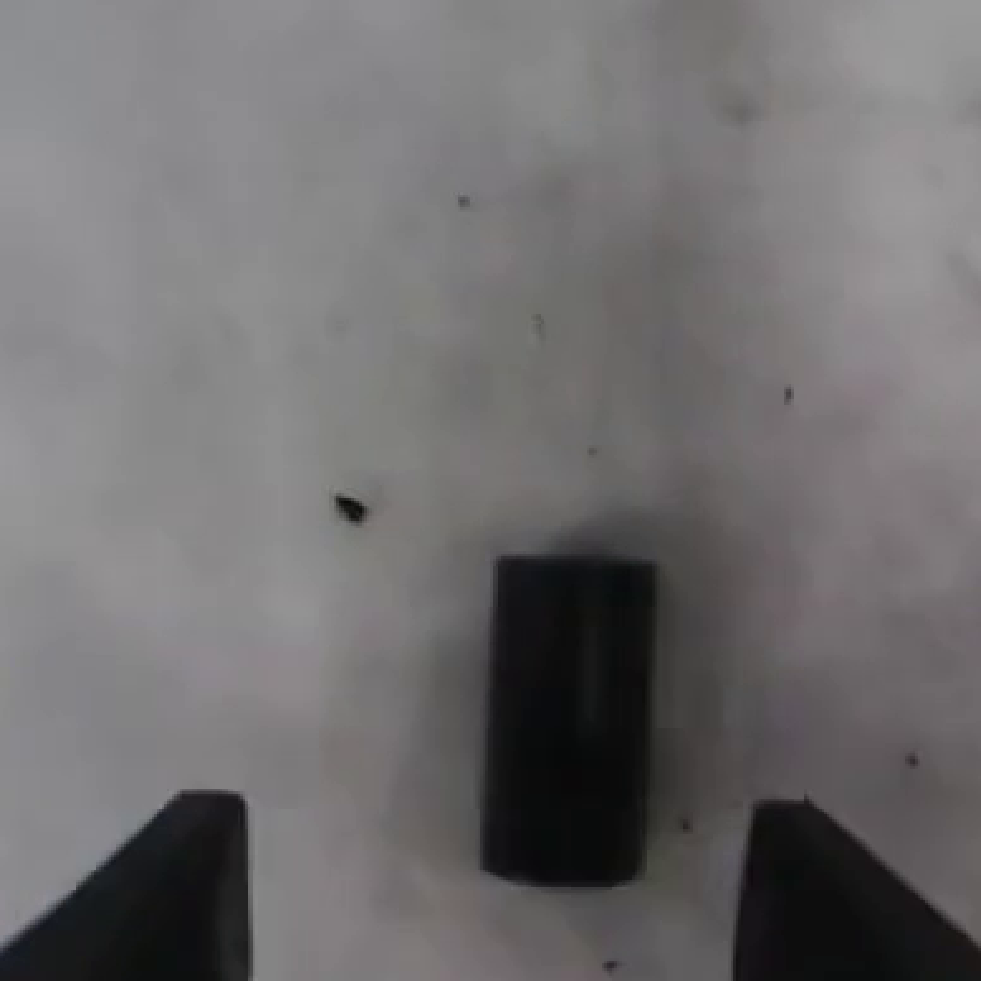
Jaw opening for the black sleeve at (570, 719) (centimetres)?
1.8 centimetres
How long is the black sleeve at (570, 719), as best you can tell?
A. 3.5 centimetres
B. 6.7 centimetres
A.
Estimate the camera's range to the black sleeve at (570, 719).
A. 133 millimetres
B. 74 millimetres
A.
